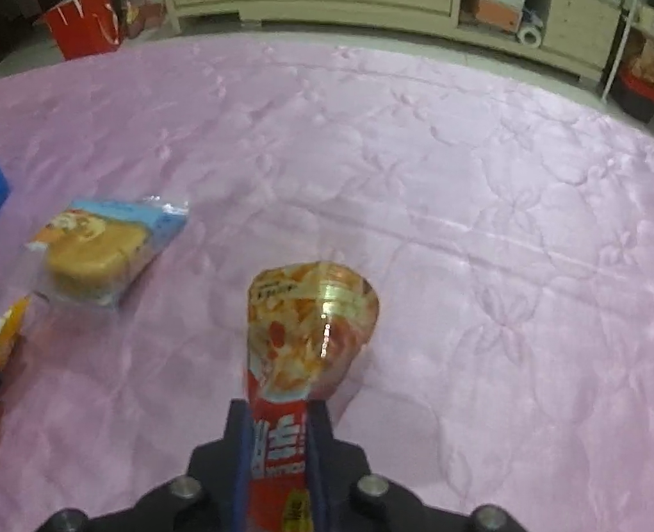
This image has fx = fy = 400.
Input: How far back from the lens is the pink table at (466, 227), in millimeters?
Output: 187
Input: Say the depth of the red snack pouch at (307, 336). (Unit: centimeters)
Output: 12.6
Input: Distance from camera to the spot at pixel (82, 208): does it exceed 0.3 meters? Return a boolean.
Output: false
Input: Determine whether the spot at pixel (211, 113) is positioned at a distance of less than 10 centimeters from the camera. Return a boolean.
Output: false
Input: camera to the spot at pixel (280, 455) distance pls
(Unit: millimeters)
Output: 107
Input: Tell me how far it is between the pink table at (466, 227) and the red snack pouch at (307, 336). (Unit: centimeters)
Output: 10.7
